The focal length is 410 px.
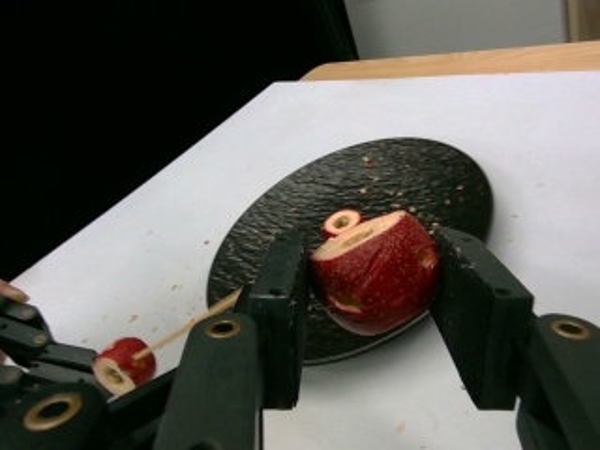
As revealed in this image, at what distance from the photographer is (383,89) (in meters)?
0.471

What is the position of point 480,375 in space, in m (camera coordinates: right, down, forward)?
(0.032, 0.027, 0.070)

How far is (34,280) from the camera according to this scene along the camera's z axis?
53.1 centimetres

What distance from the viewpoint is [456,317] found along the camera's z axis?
3.13 inches

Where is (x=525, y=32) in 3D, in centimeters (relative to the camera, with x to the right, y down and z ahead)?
(73.2, -62.4, 125.1)

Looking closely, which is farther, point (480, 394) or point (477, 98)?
point (477, 98)

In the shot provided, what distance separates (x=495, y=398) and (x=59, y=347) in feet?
0.793

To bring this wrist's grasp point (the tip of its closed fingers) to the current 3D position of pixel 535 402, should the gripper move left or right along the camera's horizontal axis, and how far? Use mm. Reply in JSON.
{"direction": "right", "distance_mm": 17}

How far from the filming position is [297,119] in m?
0.522

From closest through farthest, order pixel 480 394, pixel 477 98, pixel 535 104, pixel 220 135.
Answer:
1. pixel 480 394
2. pixel 535 104
3. pixel 477 98
4. pixel 220 135

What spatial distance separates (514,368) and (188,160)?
58.2cm

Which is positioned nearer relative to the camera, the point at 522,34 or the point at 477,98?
the point at 477,98

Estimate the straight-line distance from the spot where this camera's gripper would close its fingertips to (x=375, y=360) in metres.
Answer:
0.129

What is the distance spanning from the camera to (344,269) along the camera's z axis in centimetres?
8.6

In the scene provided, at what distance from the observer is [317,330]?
23.2 centimetres

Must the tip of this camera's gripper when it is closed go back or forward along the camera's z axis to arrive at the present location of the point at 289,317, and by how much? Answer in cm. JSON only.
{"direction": "back", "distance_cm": 4.2}

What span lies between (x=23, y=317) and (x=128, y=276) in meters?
0.173

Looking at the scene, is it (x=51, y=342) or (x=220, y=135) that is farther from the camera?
(x=220, y=135)

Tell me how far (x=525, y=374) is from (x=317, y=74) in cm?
65.2

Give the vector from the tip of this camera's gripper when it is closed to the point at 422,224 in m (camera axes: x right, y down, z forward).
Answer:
(0.061, -0.007, 0.149)

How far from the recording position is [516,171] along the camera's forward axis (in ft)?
0.890

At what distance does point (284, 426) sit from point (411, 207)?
0.160 metres

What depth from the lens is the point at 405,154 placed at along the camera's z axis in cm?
31.4

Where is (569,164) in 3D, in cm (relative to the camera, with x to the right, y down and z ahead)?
(17.7, -4.0, 25.2)

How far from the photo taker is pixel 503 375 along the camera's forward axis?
6.8 cm

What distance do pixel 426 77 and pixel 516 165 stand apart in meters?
0.205

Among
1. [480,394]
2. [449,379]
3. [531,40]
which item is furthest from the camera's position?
[531,40]
